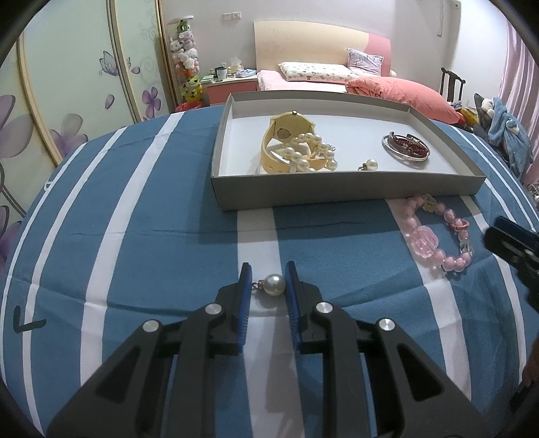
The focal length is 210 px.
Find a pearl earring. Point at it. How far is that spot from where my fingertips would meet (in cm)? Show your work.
Where the fingertips would meet: at (268, 273), depth ~ 13.1 cm
Pearl earring: at (275, 285), depth ~ 11.3 cm
Forward = object depth - fingertip depth = 11.3 - 13.1 = -1.8 cm
Right of the fingertips ~ 0.4 cm
Down from the fingertips ~ 0.2 cm
Distance = sqrt(forward**2 + right**2 + down**2) = sqrt((-1.8)**2 + 0.4**2 + 0.2**2) = 1.9 cm
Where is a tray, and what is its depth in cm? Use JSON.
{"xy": [337, 197], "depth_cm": 15.8}
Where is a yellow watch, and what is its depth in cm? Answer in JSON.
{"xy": [286, 135], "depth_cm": 20.6}
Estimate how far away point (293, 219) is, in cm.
15.5
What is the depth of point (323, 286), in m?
0.122
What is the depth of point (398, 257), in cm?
13.1
